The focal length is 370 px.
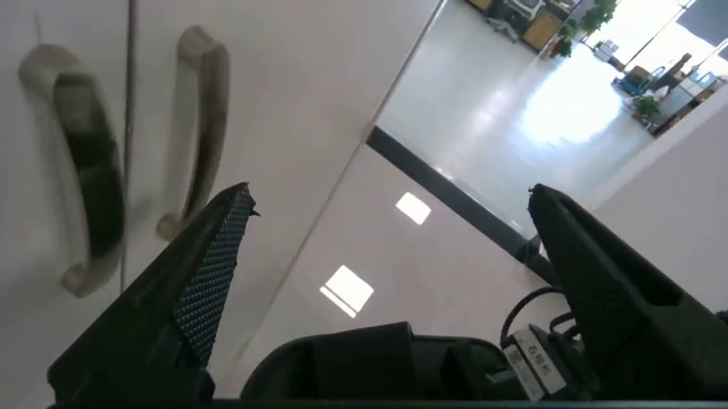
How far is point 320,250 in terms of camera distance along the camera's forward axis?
1.16 metres

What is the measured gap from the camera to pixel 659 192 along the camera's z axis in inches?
42.34

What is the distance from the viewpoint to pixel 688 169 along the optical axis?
1.04 metres

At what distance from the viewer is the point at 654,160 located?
1062mm

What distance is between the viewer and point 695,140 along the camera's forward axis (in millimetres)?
1021

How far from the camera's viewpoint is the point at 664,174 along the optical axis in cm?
105.6
